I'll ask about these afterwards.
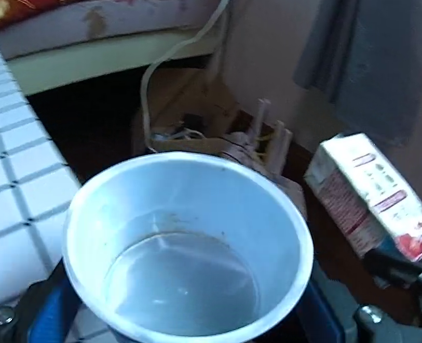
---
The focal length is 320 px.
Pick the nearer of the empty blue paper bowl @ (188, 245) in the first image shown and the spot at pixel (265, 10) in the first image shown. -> empty blue paper bowl @ (188, 245) in the first image shown
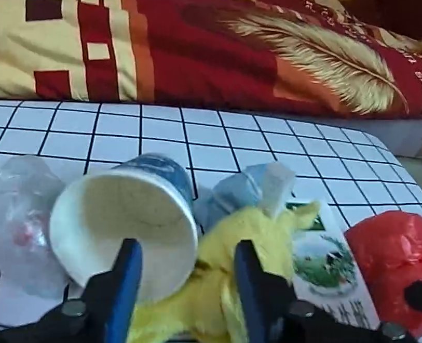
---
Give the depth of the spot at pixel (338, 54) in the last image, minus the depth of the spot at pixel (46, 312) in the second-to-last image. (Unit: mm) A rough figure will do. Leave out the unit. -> 369
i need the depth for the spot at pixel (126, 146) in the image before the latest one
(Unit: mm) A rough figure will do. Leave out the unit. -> 956
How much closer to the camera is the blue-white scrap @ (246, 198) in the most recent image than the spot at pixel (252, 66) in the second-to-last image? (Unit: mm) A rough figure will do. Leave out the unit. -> 793
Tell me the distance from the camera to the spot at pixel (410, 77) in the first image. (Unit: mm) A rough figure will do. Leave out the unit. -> 494
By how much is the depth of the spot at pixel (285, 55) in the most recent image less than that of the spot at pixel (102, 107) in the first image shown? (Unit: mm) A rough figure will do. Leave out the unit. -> 717
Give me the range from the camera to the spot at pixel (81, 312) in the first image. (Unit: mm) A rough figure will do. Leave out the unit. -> 181
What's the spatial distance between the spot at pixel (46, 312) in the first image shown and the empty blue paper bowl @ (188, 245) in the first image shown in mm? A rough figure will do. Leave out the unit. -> 74
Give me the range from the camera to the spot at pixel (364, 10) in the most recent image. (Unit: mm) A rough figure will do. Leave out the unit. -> 1093
